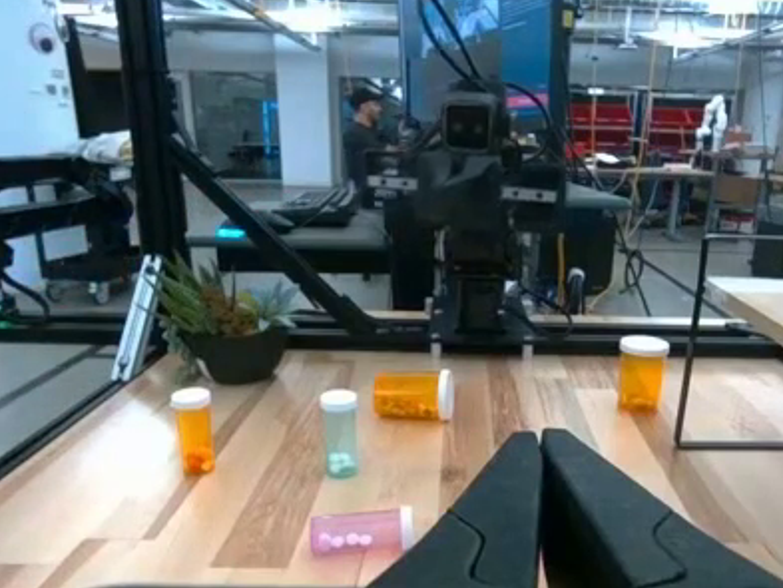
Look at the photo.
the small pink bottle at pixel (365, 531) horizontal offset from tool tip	Left: 87 mm.
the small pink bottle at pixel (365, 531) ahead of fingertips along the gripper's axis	262 mm.
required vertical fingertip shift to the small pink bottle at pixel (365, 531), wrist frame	Down: 209 mm.
